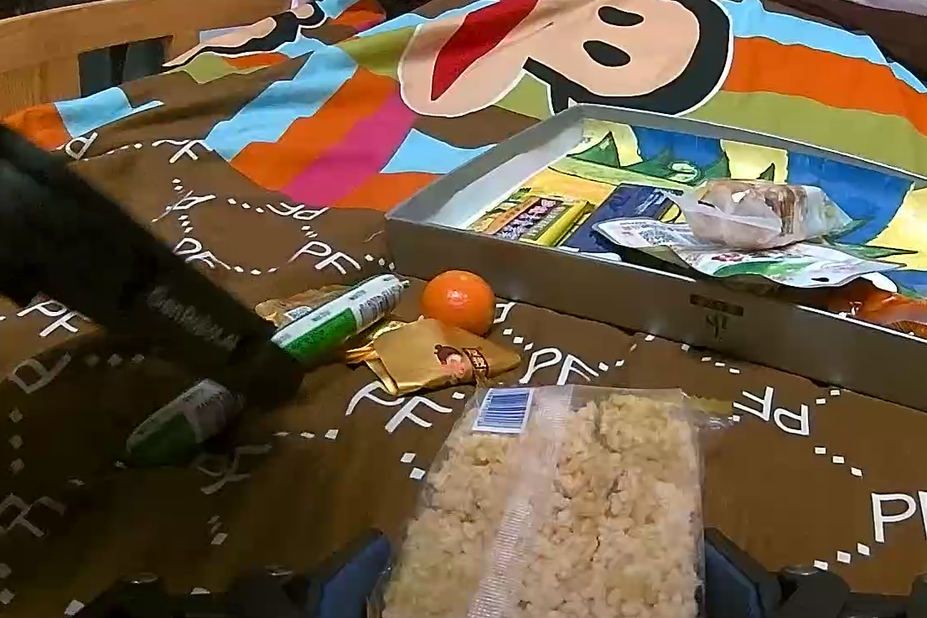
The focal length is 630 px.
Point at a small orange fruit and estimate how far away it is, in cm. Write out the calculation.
Location: (456, 298)
Endpoints: (425, 286), (494, 310)
Span in pixels = √((494 - 425)² + (310 - 286)²) = 73 px
True span ≈ 3.4 cm
Distance = focal length × true span / span in pixels = 630 × 3.4 / 73 = 29.3 cm
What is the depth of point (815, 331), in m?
0.24
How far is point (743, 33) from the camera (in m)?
0.54
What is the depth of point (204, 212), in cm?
29.5
